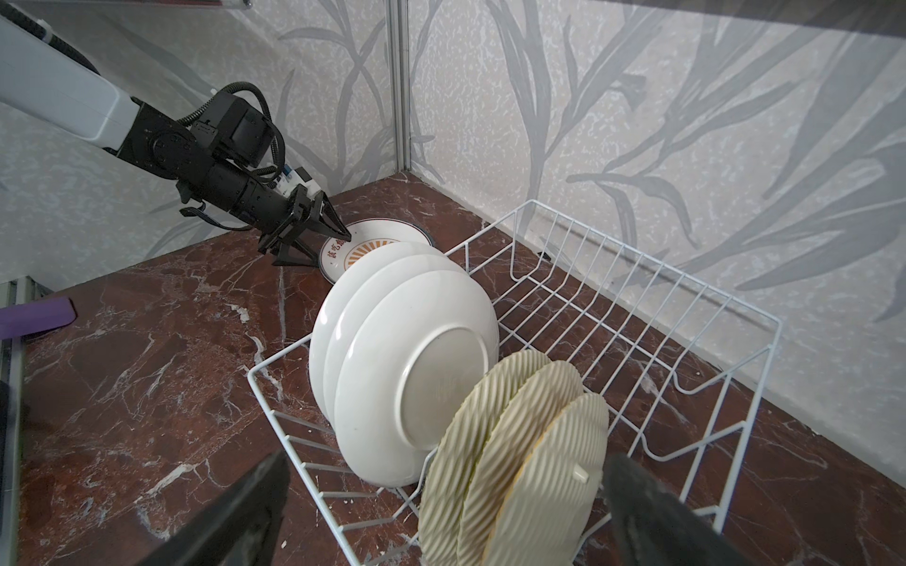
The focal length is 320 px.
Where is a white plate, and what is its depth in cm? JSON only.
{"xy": [373, 232], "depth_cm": 60.0}
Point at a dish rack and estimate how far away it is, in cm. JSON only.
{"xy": [590, 301], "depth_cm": 52.6}
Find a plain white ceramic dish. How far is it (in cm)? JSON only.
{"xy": [423, 350], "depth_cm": 26.8}
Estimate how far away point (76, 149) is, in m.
0.483
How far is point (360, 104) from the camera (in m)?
0.729
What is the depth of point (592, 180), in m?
0.521
